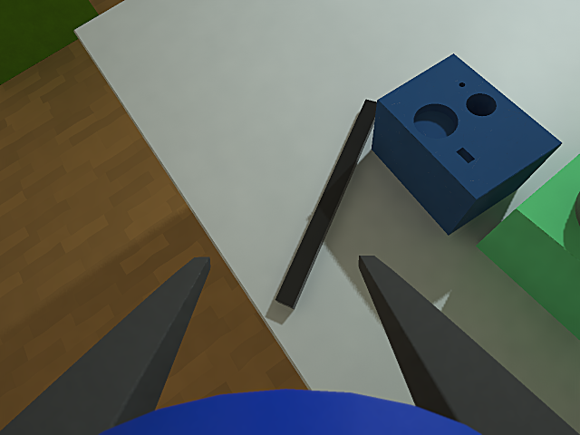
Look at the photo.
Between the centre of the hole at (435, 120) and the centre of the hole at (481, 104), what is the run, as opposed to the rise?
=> 3.3 centimeters
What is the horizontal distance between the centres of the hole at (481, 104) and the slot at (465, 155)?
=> 4.3 centimeters
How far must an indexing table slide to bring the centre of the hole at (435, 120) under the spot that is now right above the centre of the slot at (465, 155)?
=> 3.2 centimeters
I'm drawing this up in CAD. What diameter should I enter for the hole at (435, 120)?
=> 2.9 centimeters
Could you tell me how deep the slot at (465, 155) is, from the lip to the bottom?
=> 0.4 centimeters
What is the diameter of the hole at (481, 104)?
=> 1.9 centimeters
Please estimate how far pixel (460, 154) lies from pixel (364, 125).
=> 10.1 centimeters
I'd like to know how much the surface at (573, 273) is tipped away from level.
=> 90°
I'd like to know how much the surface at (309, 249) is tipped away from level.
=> 0°
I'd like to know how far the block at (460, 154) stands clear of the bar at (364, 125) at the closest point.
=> 0.7 centimeters
